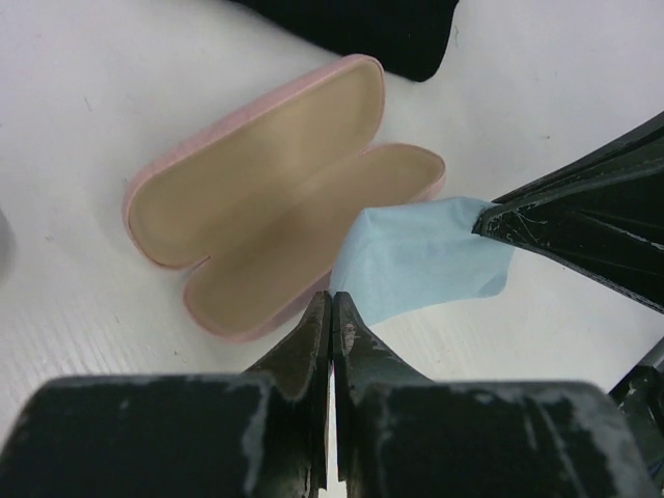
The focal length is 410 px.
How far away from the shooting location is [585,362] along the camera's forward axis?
1.029ft

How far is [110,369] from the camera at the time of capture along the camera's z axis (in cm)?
19.1

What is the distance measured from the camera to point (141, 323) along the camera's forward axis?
199 millimetres

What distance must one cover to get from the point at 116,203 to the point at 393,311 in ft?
0.483

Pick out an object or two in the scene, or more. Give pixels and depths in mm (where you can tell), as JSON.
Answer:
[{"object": "open pink glasses case", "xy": [271, 176]}, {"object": "light blue cleaning cloth", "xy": [425, 254], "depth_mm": 185}]

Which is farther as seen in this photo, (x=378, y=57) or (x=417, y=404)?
(x=378, y=57)

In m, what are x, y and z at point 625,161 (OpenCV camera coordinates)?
(0.098, -0.030, 0.137)

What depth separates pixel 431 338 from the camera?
262mm

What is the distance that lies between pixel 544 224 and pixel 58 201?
0.719 feet

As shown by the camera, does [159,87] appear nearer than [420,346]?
Yes

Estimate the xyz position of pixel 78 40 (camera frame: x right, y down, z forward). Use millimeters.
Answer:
(-133, -106, 205)

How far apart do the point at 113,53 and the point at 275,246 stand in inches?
5.21

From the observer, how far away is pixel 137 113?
21.2 cm

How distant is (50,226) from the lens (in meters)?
0.190

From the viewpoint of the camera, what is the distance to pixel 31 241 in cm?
18.6

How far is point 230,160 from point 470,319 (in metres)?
0.187

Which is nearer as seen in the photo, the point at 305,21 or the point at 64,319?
the point at 64,319

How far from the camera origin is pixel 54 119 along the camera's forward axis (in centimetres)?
19.6
